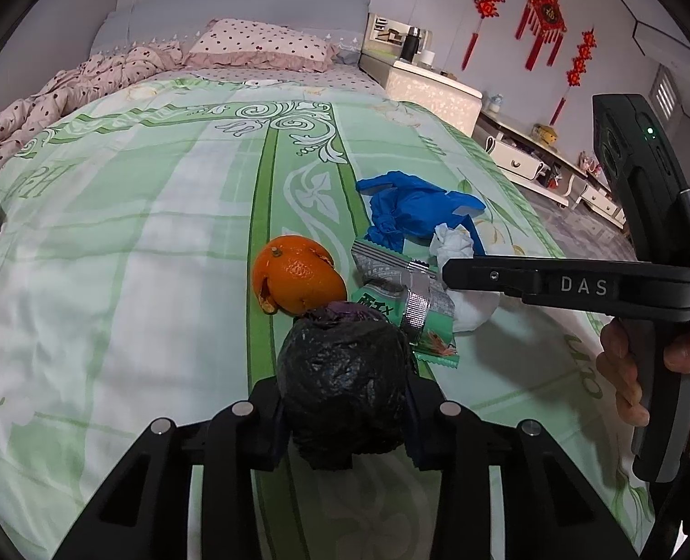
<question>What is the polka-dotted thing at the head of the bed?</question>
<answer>a pillow</answer>
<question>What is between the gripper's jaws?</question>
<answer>a crumpled black plastic bag</answer>
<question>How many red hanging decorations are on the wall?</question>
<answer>There are three red hanging decorations.</answer>
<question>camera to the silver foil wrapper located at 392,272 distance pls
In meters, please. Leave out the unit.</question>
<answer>0.159</answer>
